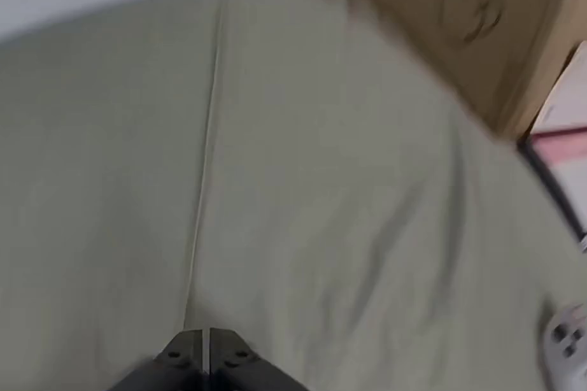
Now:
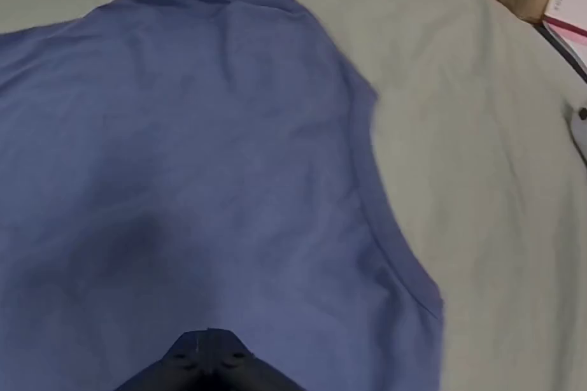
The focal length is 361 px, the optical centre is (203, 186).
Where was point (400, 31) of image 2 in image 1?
[340, 259]
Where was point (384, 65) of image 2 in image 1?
[312, 343]
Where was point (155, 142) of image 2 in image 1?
out of view
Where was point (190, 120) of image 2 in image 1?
out of view
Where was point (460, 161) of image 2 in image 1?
out of view
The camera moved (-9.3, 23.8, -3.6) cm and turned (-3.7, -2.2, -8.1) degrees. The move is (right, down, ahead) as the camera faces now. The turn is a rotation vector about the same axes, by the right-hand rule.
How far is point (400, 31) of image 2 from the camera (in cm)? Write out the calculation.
Same point in image 1: (340, 259)
Lens distortion: too large to triangulate
Estimated depth ≈ 34.2 cm
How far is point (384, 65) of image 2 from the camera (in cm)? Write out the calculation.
Same point in image 1: (312, 343)
Lens distortion: too large to triangulate
Estimated depth ≈ 30.8 cm
